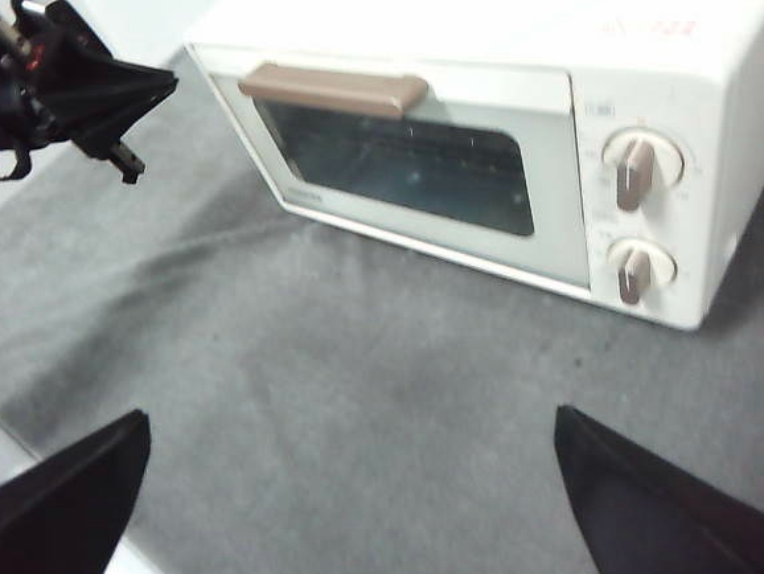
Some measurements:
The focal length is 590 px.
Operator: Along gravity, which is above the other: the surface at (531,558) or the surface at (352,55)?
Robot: surface at (352,55)
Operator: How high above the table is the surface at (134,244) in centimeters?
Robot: 0.0
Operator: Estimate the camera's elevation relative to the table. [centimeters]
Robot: 36.7
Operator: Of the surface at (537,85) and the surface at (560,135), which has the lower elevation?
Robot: surface at (560,135)
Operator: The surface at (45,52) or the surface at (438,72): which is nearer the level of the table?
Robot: surface at (438,72)
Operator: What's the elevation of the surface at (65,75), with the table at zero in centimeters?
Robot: 22.0
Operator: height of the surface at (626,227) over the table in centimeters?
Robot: 10.5
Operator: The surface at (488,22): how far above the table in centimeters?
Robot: 20.4
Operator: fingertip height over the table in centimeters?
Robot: 26.0
